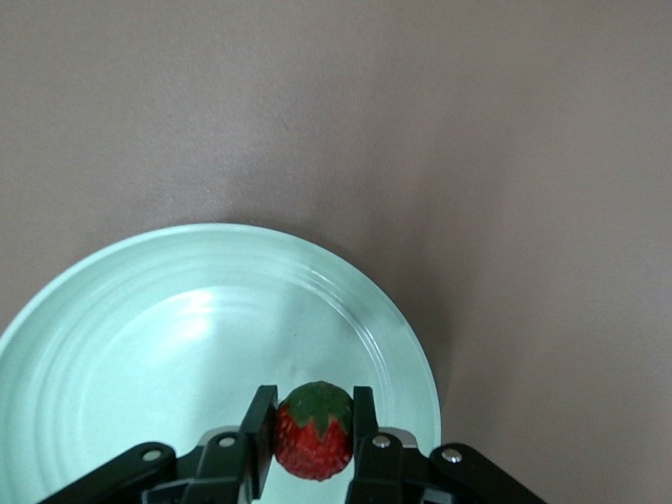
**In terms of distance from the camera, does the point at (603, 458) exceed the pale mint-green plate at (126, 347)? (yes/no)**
yes

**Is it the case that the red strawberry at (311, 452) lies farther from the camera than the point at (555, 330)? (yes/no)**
no

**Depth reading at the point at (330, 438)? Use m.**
approximately 0.139 m

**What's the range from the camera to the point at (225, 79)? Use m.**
approximately 0.185 m

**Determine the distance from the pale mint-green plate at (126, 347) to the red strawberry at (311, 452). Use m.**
approximately 0.102 m

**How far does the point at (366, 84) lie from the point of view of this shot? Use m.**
approximately 0.193 m

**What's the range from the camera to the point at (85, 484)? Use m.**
approximately 0.097 m

